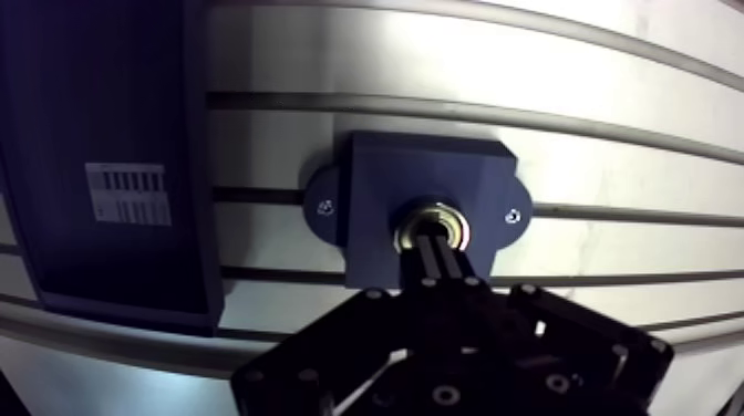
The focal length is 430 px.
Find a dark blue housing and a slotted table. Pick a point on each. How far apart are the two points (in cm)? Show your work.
Dark blue housing: pixel (371, 205), depth: about 18.9 cm
Slotted table: pixel (620, 144), depth: about 20.2 cm
Offset in the image plane: about 14.5 cm
Depth offset = 20.2 - 18.9 = 1.3 cm
Total distance = sqrt(offset in the image plane^2 + depth offset^2) = sqrt(14.5^2 + 1.3^2) = 14.6 cm
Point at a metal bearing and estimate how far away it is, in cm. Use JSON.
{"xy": [429, 208], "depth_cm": 18.5}
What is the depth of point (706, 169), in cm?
20.9
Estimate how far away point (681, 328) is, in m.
0.278
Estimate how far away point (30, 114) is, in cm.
17.9
